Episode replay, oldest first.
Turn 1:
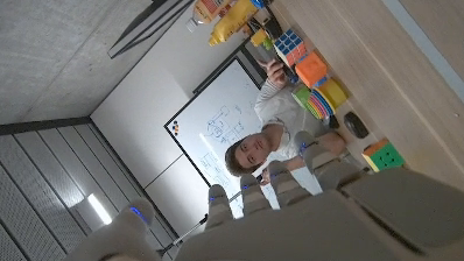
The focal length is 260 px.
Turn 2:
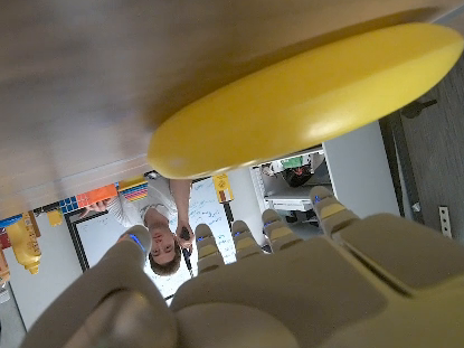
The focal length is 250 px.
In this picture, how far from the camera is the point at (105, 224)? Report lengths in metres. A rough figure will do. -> 1.7 metres
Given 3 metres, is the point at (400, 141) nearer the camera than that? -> yes
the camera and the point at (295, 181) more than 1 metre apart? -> yes
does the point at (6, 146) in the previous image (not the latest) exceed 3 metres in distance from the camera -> no
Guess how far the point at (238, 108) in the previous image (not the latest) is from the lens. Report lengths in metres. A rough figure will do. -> 2.0 metres
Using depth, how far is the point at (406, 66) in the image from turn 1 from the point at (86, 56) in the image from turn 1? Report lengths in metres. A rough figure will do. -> 1.9 metres
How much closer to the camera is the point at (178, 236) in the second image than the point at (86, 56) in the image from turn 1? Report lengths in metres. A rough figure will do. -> 0.6 metres
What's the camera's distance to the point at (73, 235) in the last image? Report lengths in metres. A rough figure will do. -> 1.7 metres
